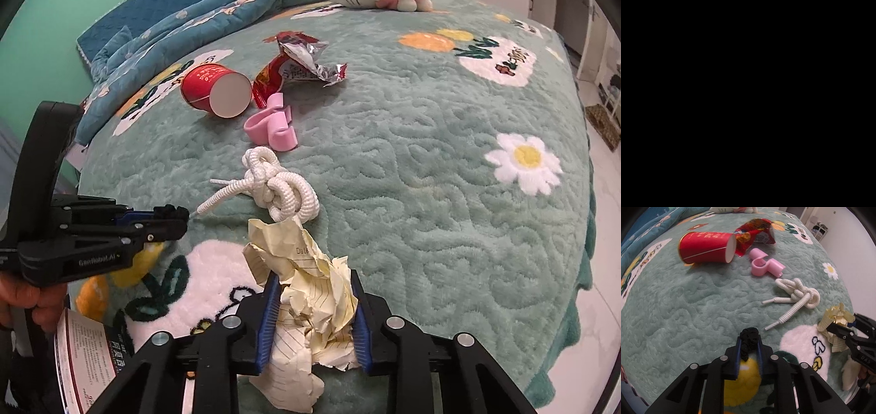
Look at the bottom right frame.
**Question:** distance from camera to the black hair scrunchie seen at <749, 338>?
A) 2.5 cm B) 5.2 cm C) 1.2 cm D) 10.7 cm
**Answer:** D) 10.7 cm

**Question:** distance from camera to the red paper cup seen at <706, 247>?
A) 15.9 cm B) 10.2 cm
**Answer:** B) 10.2 cm

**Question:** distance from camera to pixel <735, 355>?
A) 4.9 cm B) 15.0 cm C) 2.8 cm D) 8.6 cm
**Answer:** D) 8.6 cm

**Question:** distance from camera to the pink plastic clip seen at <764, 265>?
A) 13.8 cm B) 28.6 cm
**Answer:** A) 13.8 cm

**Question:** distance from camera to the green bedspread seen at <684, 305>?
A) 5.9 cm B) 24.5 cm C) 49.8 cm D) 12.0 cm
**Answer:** D) 12.0 cm

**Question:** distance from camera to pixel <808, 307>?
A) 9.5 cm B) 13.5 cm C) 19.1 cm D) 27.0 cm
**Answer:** B) 13.5 cm

